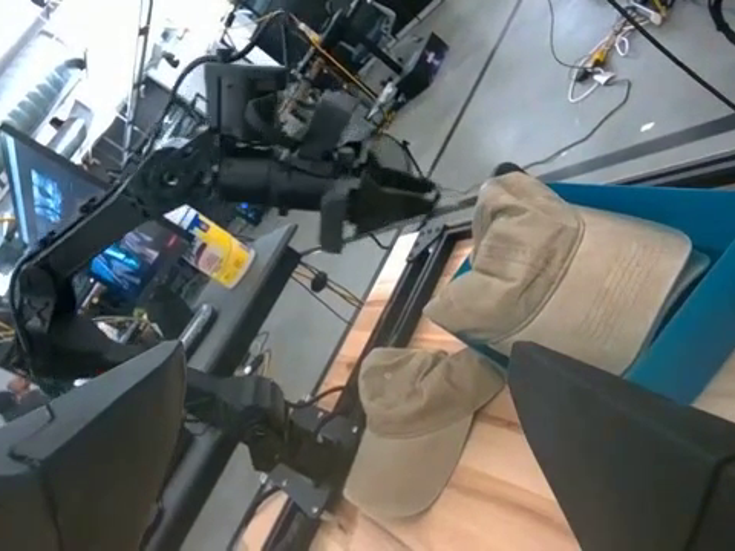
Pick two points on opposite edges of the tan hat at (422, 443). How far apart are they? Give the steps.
True span: about 16.3 cm
Endpoints: (414, 513), (434, 352)
Span in pixels = sqrt((434 - 414)^2 + (513 - 352)^2) = 162 px
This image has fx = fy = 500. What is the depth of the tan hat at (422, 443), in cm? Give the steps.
Distance = focal length * true span / span in pixels = 500 * 16.3 / 162 = 50.3 cm
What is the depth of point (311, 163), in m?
0.46
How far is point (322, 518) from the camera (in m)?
0.61
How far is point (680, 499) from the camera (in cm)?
6.5
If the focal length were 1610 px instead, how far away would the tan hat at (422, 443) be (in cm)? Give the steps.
Distance = focal length * true span / span in pixels = 1610 * 16.3 / 162 = 162.0 cm
